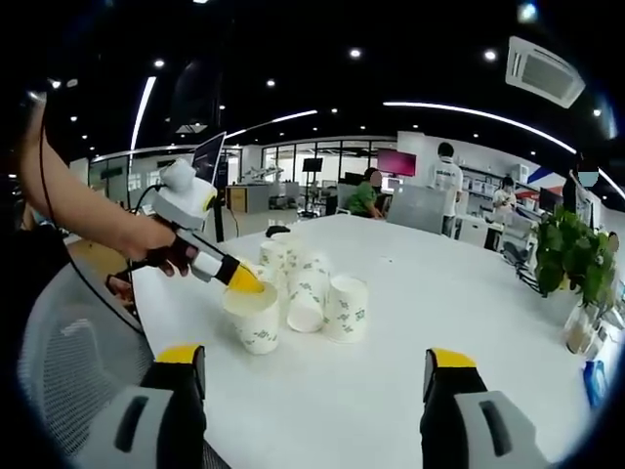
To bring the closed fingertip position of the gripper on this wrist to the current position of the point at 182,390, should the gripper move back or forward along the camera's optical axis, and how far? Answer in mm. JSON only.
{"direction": "back", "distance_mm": 74}

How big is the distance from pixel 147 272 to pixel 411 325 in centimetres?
64.4

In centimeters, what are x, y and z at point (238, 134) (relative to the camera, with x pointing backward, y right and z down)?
(-497.2, -215.5, -337.7)

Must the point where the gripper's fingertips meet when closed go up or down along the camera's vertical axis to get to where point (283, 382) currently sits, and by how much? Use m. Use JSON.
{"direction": "down", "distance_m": 0.104}

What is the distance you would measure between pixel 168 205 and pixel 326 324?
0.270 metres

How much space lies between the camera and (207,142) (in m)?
0.718

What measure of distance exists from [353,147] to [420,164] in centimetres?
191.3

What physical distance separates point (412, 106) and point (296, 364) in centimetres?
454.9

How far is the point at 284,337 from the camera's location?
29.0 centimetres

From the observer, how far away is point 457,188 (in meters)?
1.843

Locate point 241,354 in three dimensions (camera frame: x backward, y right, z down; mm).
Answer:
(-248, -99, 143)

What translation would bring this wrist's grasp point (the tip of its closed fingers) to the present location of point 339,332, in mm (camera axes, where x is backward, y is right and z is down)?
(-153, 26, 63)

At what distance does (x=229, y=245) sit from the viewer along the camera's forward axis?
2.133 ft

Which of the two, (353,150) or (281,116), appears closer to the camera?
(281,116)

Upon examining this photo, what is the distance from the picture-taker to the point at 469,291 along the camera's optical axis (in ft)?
1.397

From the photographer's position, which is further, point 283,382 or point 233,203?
point 233,203

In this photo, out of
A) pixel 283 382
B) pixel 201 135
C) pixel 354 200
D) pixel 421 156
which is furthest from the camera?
pixel 201 135

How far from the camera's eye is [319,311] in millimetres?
288

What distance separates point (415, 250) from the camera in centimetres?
71.3

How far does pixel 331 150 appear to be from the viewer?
5.196 m

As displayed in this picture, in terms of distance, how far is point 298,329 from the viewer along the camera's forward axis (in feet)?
0.981

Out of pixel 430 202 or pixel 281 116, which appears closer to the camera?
pixel 430 202

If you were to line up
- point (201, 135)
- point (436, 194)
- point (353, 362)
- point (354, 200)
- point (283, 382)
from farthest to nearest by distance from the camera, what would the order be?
point (201, 135) > point (354, 200) > point (436, 194) > point (353, 362) > point (283, 382)

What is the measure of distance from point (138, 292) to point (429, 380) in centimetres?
52.9

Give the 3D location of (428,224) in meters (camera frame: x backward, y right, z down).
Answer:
(-1.420, 0.896, -0.210)

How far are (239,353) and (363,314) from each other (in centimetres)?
18.5

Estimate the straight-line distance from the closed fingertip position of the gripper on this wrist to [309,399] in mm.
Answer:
132
